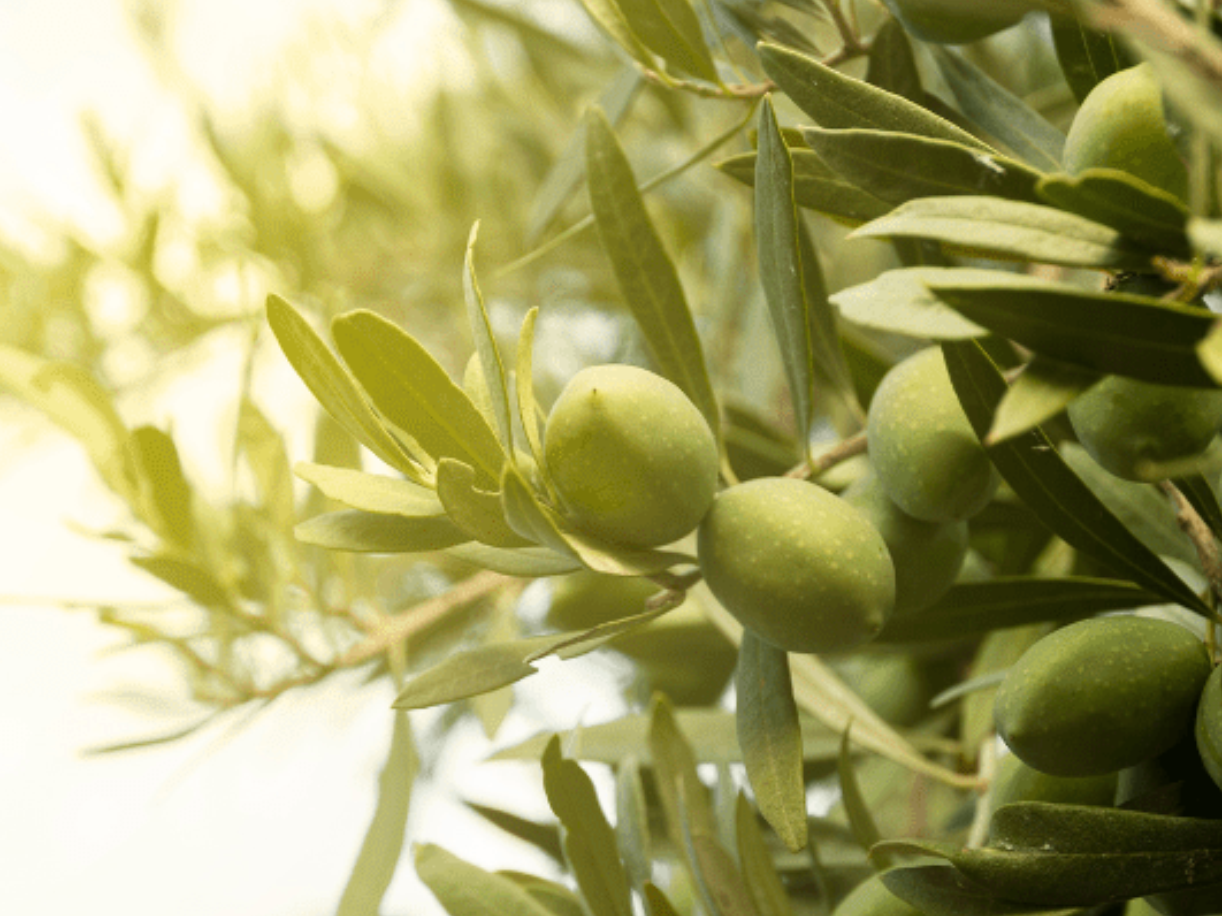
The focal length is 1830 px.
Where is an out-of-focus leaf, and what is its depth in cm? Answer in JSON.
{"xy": [1142, 332], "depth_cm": 16.7}
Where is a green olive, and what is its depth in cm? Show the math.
Pixel: (1101, 696)
Opposite edges: (999, 730), (1209, 657)
Apparent size = sqrt((1209 - 999)**2 + (730 - 657)**2) = 222 px
Physical size ~ 2.6 cm
Distance = focal length * physical size / apparent size = 1830 * 2.6 / 222 = 21.4 cm
